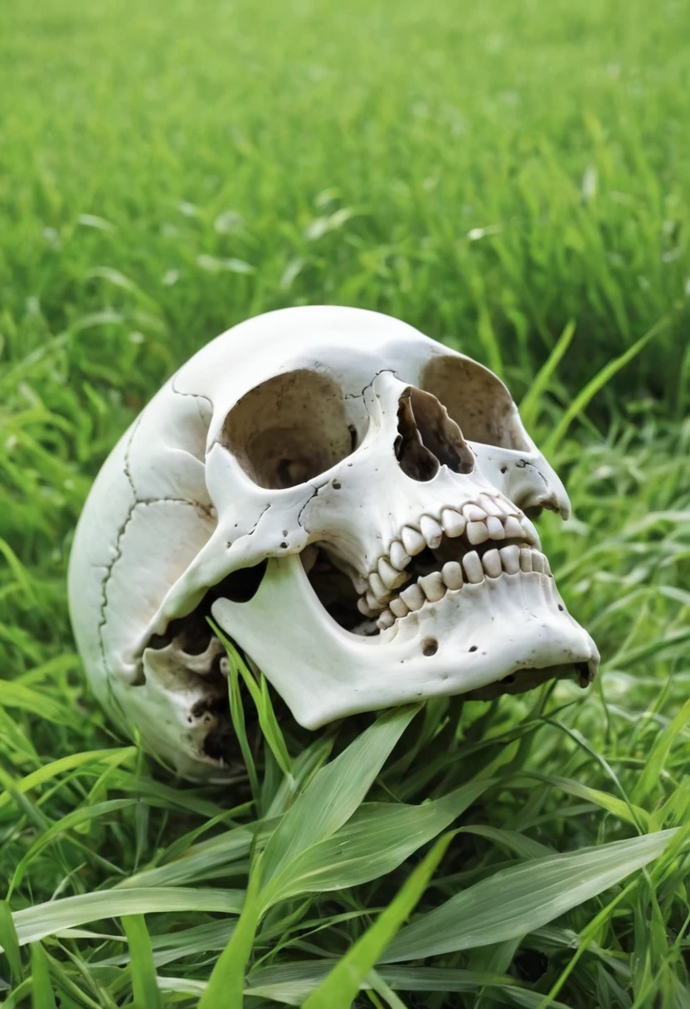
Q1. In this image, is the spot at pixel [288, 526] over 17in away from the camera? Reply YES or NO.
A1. YES

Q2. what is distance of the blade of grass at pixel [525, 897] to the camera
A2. About 50.3cm

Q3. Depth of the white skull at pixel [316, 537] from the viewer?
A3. About 54.9cm

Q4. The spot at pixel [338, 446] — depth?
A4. About 59.0cm

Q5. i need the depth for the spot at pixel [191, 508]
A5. About 58.2cm

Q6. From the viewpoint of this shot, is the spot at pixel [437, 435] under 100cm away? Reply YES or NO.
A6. YES

